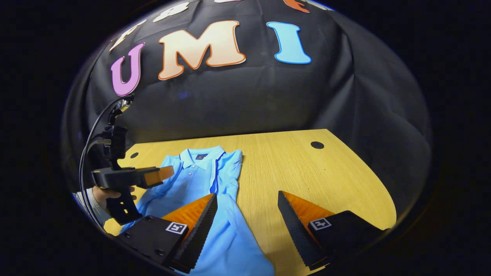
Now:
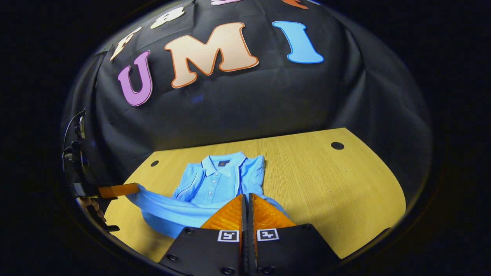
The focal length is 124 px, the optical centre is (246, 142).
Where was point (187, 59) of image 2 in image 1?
[177, 52]
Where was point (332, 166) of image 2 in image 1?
[311, 164]
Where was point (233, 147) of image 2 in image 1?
[212, 142]
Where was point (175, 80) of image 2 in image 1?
[162, 72]
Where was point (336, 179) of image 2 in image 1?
[314, 176]
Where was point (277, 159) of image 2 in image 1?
[255, 155]
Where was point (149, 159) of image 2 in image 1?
[129, 151]
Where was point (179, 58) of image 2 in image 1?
[170, 52]
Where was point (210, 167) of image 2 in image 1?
[188, 160]
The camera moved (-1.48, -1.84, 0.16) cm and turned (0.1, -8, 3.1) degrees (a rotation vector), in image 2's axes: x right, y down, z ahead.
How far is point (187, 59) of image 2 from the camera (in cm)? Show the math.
Same point in image 1: (177, 52)
Lens distortion: too large to triangulate
Depth ≈ 32.7 cm
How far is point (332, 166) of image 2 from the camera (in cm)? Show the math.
Same point in image 1: (311, 164)
Lens distortion: too large to triangulate
Depth ≈ 30.8 cm
